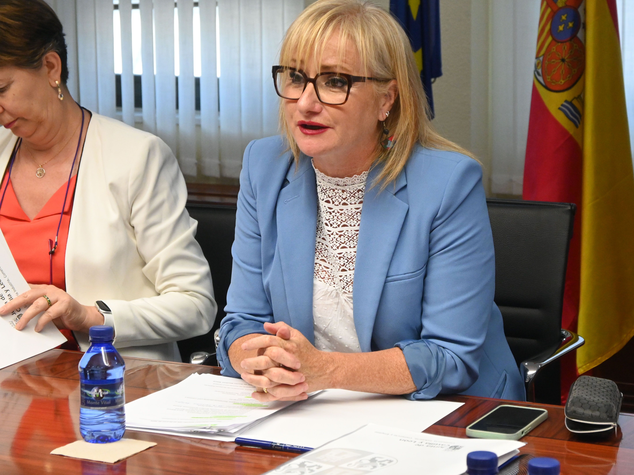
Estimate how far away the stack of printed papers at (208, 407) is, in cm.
332.3
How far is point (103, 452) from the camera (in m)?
3.170
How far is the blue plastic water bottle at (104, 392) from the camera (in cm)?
322.0
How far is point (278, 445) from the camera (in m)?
3.174
